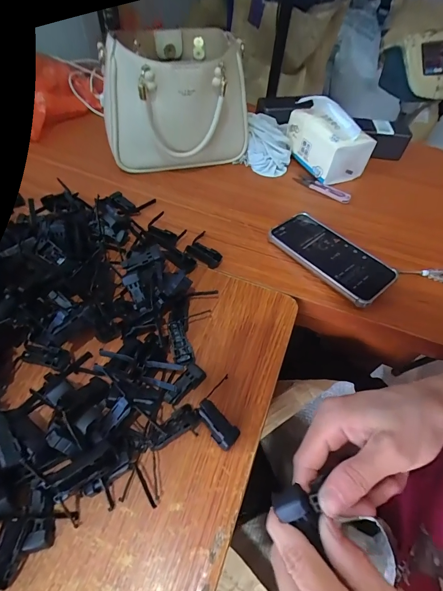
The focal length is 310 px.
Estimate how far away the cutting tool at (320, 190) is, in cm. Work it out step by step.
Edge pixels: (295, 178), (349, 200)
Actual span across the line of sight ≈ 10.1 cm
Span in the image = √((349 − 295)² + (200 − 178)²) = 58 px
Distance = focal length × actual span ÷ span in the image = 310 × 10.1 ÷ 58 = 54.0 cm
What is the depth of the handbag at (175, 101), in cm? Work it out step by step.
Edge pixels: (175, 28), (175, 170)
Actual span across the line of sight ≈ 23.1 cm
Span in the image = 170 − 28 = 142 px
Distance = focal length × actual span ÷ span in the image = 310 × 23.1 ÷ 142 = 50.4 cm
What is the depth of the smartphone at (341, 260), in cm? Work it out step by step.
Edge pixels: (284, 221), (382, 293)
Actual span across the line of sight ≈ 16.8 cm
Span in the image = √((382 − 284)² + (293 − 221)²) = 122 px
Distance = focal length × actual span ÷ span in the image = 310 × 16.8 ÷ 122 = 42.7 cm
